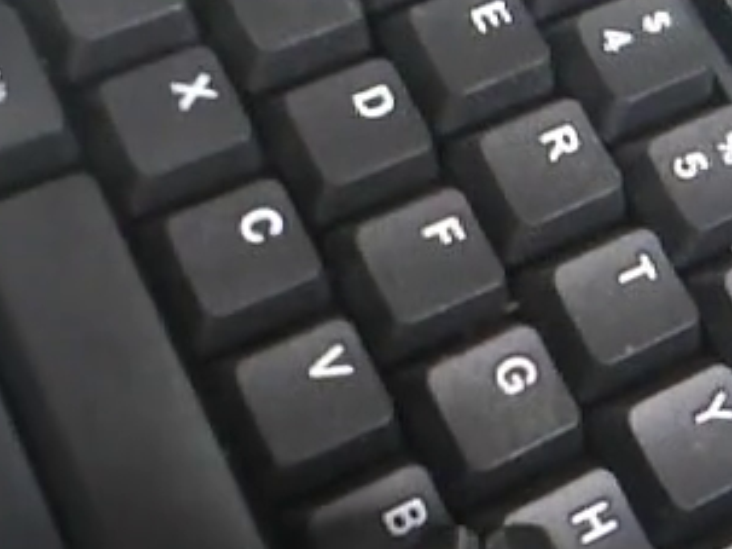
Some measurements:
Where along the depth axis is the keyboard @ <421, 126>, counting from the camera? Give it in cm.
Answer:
About 14.5 centimeters
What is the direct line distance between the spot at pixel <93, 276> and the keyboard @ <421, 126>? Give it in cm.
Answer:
About 4.2 centimeters
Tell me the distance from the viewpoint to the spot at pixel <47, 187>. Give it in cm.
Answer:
About 14.0 centimeters
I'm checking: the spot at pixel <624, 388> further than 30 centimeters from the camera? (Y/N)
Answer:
N
